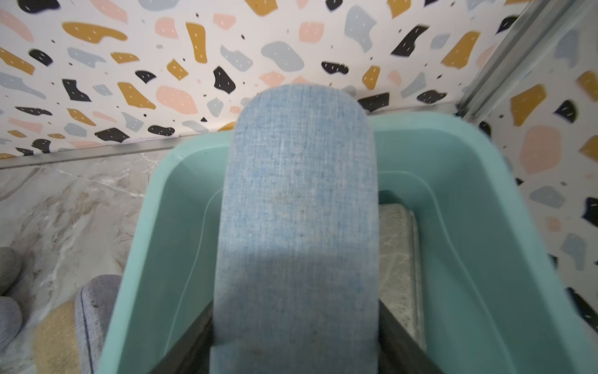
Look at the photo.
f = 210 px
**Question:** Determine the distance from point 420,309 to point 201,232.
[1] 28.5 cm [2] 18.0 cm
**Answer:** 2

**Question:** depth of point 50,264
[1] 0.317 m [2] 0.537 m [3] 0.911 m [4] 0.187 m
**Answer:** 1

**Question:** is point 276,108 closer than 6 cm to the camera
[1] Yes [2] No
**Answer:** 2

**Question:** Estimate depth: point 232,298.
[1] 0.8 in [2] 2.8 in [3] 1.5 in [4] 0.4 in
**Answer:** 2

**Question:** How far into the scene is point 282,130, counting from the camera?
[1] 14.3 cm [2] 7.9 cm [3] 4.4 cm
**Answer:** 2

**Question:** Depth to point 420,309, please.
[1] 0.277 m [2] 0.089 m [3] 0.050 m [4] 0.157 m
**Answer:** 4

